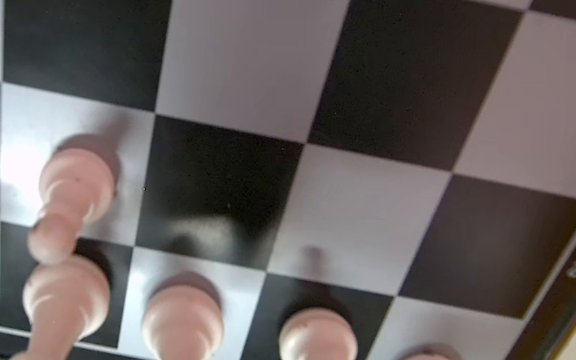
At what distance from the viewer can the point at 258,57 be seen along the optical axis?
0.295 ft

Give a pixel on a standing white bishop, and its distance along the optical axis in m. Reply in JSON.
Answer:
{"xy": [182, 345], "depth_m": 0.102}

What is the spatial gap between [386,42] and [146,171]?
5.4 centimetres

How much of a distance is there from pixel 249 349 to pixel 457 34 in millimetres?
83

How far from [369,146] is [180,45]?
4.3 centimetres

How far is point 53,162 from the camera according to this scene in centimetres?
8.8

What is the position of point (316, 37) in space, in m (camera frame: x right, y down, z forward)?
(0.005, -0.025, 0.090)

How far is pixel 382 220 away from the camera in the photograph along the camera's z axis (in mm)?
111

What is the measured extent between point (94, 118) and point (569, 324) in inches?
4.74

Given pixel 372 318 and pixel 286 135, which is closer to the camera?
pixel 286 135

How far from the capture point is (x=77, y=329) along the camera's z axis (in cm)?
9.5

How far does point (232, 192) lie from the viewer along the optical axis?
0.102 meters

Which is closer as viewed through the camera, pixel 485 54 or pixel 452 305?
pixel 485 54

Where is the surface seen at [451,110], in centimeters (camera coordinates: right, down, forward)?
(3.1, -1.3, 10.2)

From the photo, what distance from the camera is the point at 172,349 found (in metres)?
0.101

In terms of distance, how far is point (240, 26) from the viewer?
0.285ft

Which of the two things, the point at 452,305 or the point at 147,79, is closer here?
the point at 147,79

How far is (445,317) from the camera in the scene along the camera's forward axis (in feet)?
0.416
